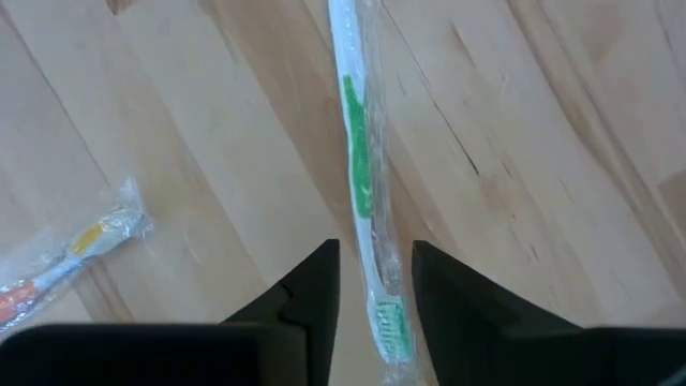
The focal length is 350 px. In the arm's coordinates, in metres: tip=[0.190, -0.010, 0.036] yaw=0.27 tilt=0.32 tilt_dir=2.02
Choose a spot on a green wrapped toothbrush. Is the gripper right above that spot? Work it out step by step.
Green wrapped toothbrush: at (363, 204)
Spot straight below the gripper: (373, 230)
Offset right in the picture ≈ -0.004 m
Offset up in the picture ≈ 0.012 m
Picture right, in the arm's axes = (cos(yaw), sin(yaw)) = (cos(0.27), sin(0.27)) = (0.964, 0.267)
Picture up, in the arm's axes = (-sin(yaw), cos(yaw)) = (-0.267, 0.964)
Move = offset right · picture right + offset up · picture up = -0.004 · (0.964, 0.267) + 0.012 · (-0.267, 0.964) = (-0.007, 0.011) m
Target = tip + move = (0.190, -0.010) + (-0.007, 0.011) = (0.183, 0.001) m
Length of the move = √((-0.007)² + 0.011²) = 0.013 m
Lined up (within 0.02 m)? 0.013 < 0.02, so yes
